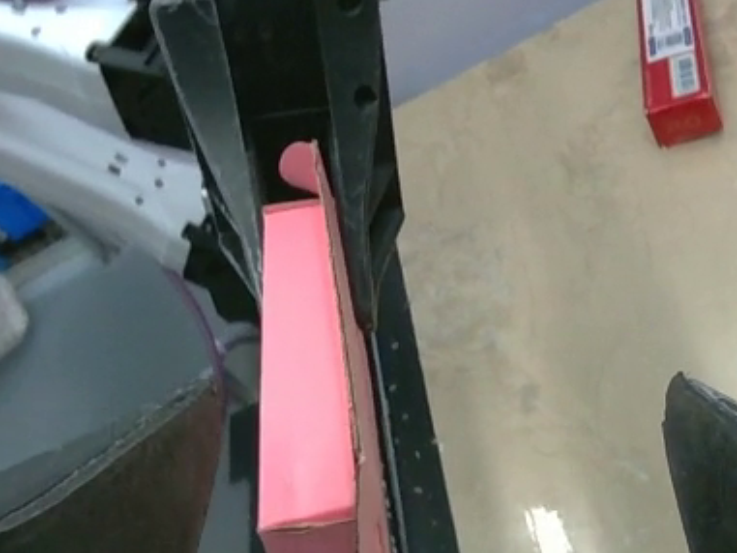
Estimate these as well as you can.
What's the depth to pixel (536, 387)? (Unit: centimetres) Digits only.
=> 50.4
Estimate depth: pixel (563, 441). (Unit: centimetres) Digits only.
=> 46.9
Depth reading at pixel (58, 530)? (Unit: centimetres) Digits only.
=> 9.0
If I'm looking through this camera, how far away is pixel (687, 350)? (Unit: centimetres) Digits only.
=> 46.1
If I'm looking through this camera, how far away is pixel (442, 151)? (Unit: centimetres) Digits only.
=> 71.8
